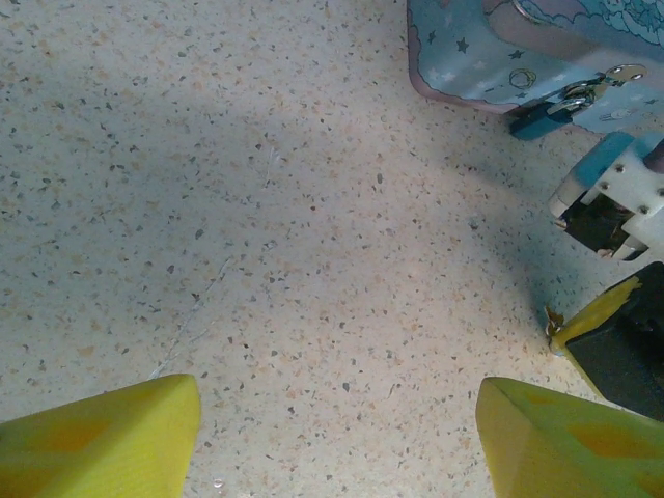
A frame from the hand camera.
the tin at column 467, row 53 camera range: 19 cm
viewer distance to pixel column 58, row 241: 15 cm
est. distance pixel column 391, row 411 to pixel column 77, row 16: 22 cm
